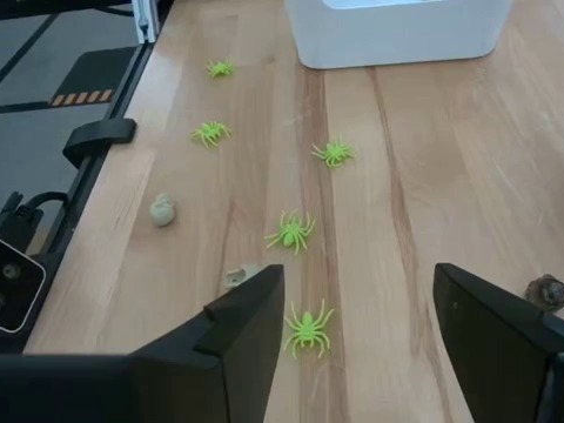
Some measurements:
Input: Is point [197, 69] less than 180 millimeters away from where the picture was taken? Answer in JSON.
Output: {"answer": false}
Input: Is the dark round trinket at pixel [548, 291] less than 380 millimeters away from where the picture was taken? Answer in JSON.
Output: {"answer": true}
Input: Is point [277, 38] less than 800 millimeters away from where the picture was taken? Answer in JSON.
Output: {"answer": true}
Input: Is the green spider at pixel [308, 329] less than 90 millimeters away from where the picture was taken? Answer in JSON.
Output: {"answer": false}
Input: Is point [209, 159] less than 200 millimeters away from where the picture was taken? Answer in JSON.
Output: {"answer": false}
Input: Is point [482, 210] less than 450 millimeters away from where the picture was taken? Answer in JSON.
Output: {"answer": true}
